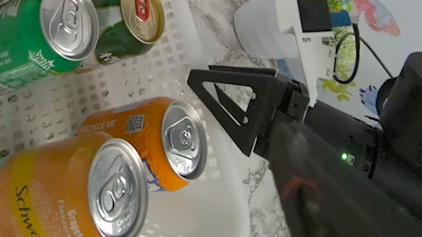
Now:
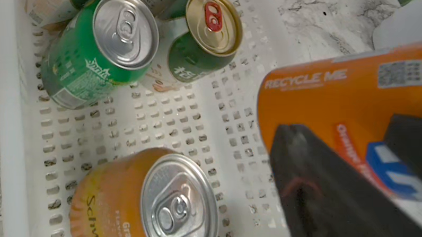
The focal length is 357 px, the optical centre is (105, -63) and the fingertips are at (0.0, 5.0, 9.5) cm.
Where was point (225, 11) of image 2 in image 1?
[151, 1]
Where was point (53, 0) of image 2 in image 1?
out of view
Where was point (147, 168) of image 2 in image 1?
[92, 155]
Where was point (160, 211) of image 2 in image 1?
[104, 194]
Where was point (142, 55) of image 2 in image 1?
[83, 46]
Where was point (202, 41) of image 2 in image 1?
[133, 30]
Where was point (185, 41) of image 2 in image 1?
[117, 29]
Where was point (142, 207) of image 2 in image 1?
[89, 193]
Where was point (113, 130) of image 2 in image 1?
[30, 114]
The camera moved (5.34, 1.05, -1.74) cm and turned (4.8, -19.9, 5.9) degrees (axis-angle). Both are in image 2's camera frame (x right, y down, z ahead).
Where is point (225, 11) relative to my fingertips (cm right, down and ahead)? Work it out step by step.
Match in image 1: (151, 1)
Lens distortion: small
With the camera's turn undone = (151, 1) rotated by (-4.8, 19.9, -5.9) degrees = (300, 30)
Shift in x = 300 − 225 = 75 px
Pixels from centre = 300 − 105 = 195 px
Depth = (focal length × move right − pixels from centre × move ahead) / shift = (357 × 5.34 − 195 × (-1.74)) / 75 = (1906.38 − (-339.3)) / 75 = 2245.68 / 75 = 29.9 cm
Right of the camera ≈ 10.0 cm
Down from the camera ≈ 5.8 cm
From the fingertips = (right, down, depth) − fingertips = (10.0, 5.8, 29.9) − (0.0, 5.0, 9.5) = (10.0, 0.8, 20.4) cm
Between the fingers? no
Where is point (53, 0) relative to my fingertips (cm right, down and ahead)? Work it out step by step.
Match in image 1: out of view, so can't triangulate
Depth by eye ≈ 29.7 cm
Right of the camera ≈ -4.4 cm
Down from the camera ≈ 4.9 cm
From the fingertips = (right, down, depth) − fingertips = (-4.4, 4.9, 29.7) − (0.0, 5.0, 9.5) = (-4.4, -0.1, 20.2) cm
Between the fingers? no
